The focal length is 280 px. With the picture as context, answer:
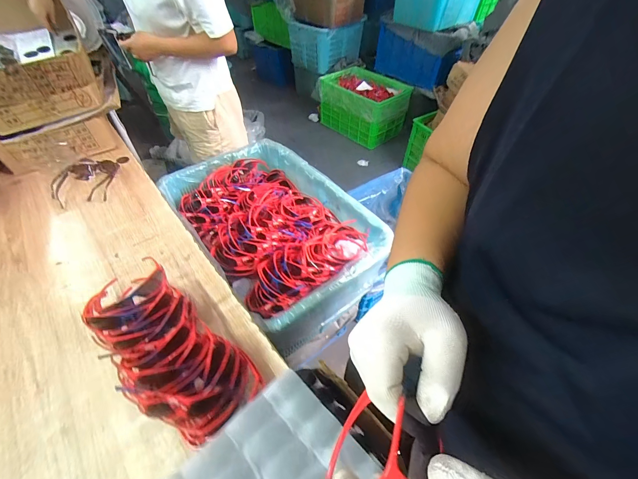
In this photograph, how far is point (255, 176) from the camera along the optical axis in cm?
108.2

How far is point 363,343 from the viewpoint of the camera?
0.706 ft

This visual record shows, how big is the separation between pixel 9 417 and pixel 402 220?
0.69 m

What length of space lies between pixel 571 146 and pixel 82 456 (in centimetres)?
68.7

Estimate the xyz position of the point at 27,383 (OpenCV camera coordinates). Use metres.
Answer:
(-0.503, 0.248, 0.487)

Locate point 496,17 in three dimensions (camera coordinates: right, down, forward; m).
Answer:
(1.130, -1.406, 1.795)

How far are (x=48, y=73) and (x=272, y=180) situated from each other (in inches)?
27.36

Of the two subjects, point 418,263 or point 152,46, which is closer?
point 418,263

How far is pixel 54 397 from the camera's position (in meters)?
0.47

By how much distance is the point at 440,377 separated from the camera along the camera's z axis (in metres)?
0.19

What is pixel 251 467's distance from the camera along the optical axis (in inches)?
12.75

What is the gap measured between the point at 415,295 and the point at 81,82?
1.13 m

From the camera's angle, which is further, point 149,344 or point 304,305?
point 304,305

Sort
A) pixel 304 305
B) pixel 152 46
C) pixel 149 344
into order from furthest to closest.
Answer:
pixel 152 46 → pixel 304 305 → pixel 149 344

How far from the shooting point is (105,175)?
861mm

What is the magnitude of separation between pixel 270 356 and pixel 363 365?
0.36 meters

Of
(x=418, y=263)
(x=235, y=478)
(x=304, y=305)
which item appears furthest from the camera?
(x=304, y=305)

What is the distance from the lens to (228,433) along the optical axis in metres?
0.34

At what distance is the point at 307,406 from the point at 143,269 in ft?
1.60

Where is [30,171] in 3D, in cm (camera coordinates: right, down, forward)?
(-85.9, -20.3, 84.0)

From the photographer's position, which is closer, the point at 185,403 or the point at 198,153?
the point at 185,403

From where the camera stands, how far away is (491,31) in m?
1.87

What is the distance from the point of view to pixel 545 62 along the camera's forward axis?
0.20 metres
